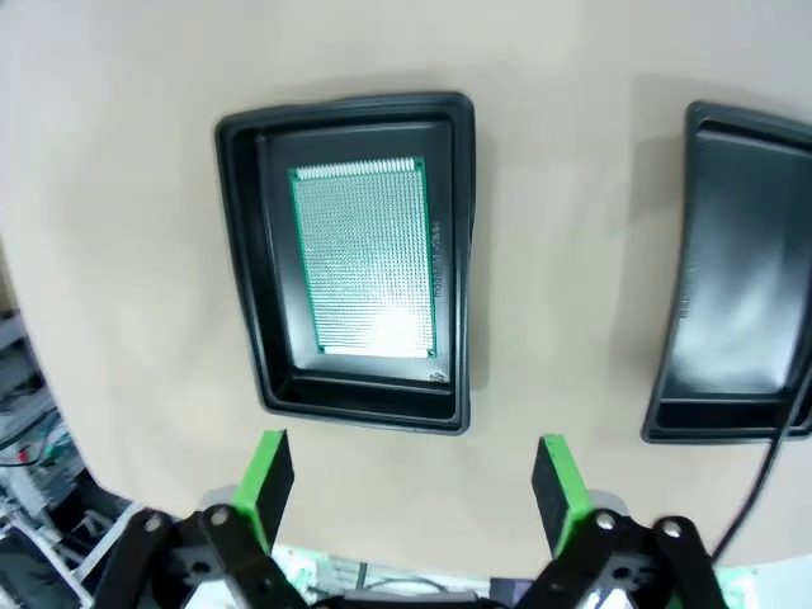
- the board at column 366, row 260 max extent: 12.1 cm
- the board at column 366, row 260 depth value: 26.5 cm
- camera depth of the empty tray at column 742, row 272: 21.1 cm
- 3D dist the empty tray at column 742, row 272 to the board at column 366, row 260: 22.5 cm
